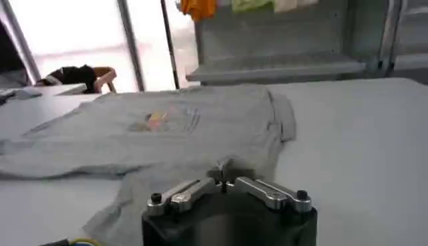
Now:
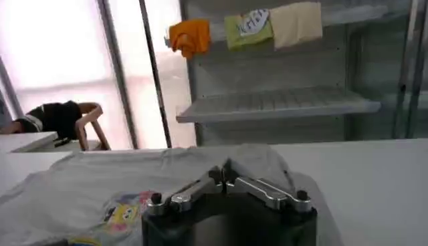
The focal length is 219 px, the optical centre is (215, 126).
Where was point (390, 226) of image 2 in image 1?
[326, 113]
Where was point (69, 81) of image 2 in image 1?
[83, 46]
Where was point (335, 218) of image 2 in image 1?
[295, 112]
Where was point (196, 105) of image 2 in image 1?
[203, 67]
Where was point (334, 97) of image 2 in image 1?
[327, 60]
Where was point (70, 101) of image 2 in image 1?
[85, 65]
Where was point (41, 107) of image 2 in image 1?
[60, 70]
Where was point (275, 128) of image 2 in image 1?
hidden
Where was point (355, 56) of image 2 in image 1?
[351, 22]
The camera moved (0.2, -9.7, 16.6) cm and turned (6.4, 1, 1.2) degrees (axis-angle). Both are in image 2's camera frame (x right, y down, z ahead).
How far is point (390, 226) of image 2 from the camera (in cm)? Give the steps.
Same point in image 1: (326, 113)
Lens distortion: small
With the camera's turn undone = (326, 113) rotated by (-6.4, -1, -1.2) degrees = (321, 135)
Disparity in y = 135 - 226 = -91 px
Pixels from centre = 135 - 126 = 9 px
Depth = (focal length * move down - pixels from centre * move ahead) / disparity = (219 * (-9.7) - 9 * 16.6) / (-91) = (-2124.3 - 149.4) / (-91) = -2273.7 / (-91) = 25.0 cm
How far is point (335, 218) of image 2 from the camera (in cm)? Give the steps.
Same point in image 1: (295, 112)
Lens distortion: small
With the camera's turn undone = (295, 112) rotated by (-6.4, -1, -1.2) degrees = (291, 135)
Disparity in y = 135 - 218 = -83 px
Pixels from centre = 135 - 126 = 9 px
Depth = (focal length * move down - pixels from centre * move ahead) / disparity = (219 * (-9.7) - 9 * 16.6) / (-83) = (-2124.3 - 149.4) / (-83) = -2273.7 / (-83) = 27.4 cm
